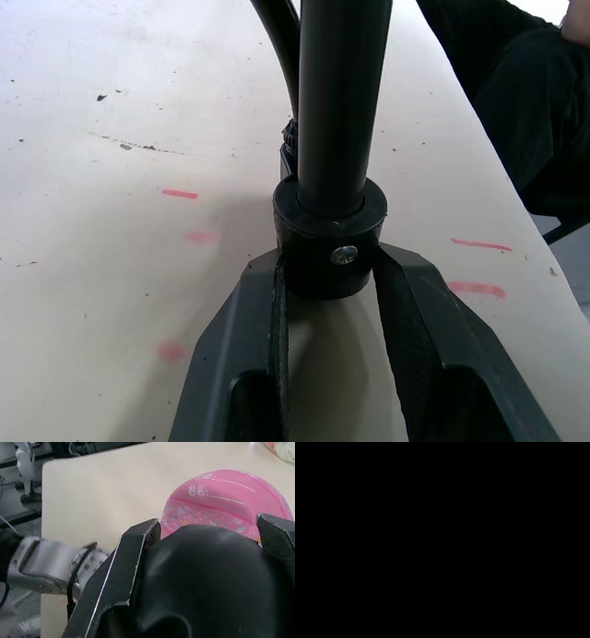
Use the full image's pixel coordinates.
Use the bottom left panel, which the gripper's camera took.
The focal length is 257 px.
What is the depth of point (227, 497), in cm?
32.1
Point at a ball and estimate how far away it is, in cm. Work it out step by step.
Position in the image: (227, 501)
Edge pixels: (166, 502), (288, 507)
Size in the image = sqrt((288 - 166)**2 + (507 - 502)**2) = 122 px
Actual size ~ 16.9 cm
Distance from the camera = focal length * actual size / size in the image = 257 * 16.9 / 122 = 35.6 cm
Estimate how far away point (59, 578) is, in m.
0.296
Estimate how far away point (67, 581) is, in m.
0.296
